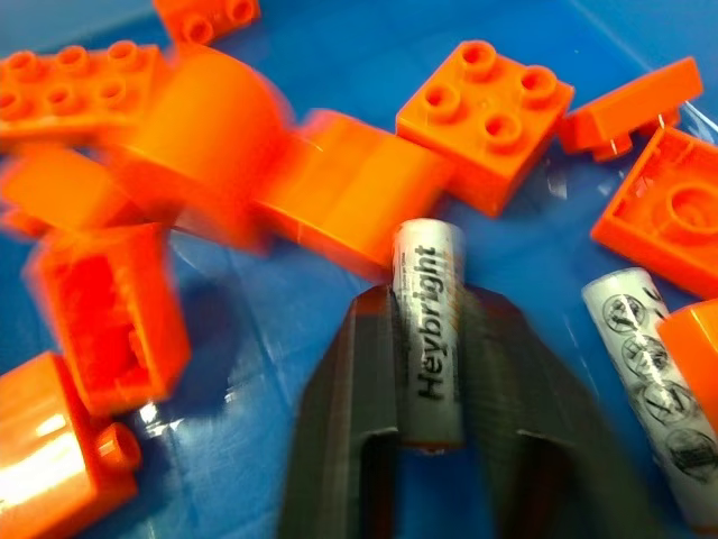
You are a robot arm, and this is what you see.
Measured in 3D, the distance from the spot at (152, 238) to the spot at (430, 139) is 0.07 metres.
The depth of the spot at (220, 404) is 0.10 metres.
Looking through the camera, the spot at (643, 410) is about 0.09 metres away.
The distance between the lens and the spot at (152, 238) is 0.09 metres.
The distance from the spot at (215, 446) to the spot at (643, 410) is 0.09 metres.
